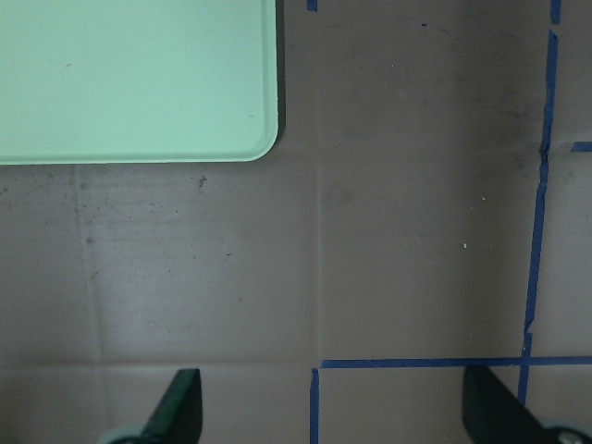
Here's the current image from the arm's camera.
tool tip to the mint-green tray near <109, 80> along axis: 28.1 cm.
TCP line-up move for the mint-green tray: 20.0 cm left, then 17.3 cm up.
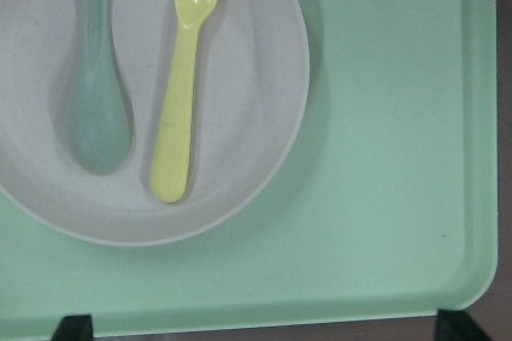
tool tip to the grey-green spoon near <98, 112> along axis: 17.3 cm.
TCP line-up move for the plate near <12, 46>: 13.3 cm left, then 8.8 cm up.
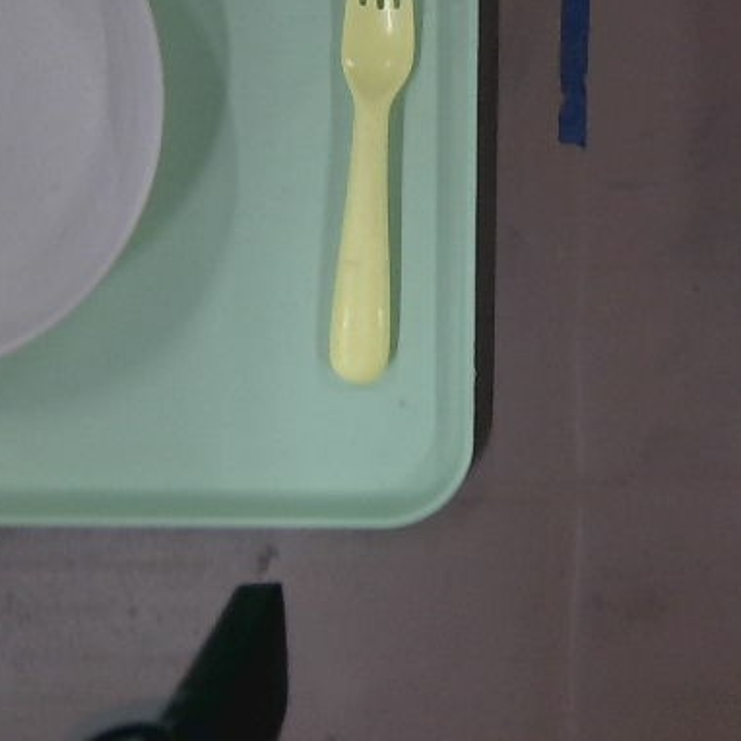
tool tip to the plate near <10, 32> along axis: 17.0 cm.
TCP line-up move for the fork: 5.1 cm left, then 12.7 cm up.
